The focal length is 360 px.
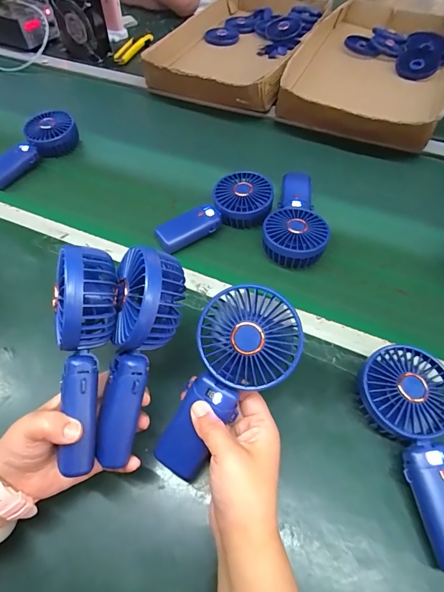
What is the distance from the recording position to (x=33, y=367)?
0.403 m

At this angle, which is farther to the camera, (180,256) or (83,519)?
(180,256)

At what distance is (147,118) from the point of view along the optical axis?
0.769 metres

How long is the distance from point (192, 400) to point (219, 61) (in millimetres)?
851

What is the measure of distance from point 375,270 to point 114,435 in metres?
0.384

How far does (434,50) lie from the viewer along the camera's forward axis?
783mm

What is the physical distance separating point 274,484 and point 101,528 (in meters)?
0.171

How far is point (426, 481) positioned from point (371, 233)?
33.1 centimetres

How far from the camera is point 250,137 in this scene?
0.711 m

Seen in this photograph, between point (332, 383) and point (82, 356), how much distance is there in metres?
0.256

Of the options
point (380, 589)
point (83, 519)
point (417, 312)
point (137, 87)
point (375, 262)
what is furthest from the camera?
point (137, 87)

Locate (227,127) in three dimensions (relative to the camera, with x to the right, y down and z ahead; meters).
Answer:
(0.012, -0.344, 0.725)

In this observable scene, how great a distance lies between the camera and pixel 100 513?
34.2 cm

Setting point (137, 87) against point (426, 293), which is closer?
point (426, 293)

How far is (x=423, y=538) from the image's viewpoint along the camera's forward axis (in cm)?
32.1

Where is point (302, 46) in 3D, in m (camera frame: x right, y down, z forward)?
(0.170, -0.530, 0.750)

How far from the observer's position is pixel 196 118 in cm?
74.1

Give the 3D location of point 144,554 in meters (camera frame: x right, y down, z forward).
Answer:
(-0.068, 0.227, 0.324)

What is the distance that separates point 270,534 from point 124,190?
20.18 inches

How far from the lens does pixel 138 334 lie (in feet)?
0.934

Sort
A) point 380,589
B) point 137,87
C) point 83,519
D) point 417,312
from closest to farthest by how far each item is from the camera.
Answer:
1. point 380,589
2. point 83,519
3. point 417,312
4. point 137,87

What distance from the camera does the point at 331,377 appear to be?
1.300ft

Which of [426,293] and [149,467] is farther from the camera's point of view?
[426,293]
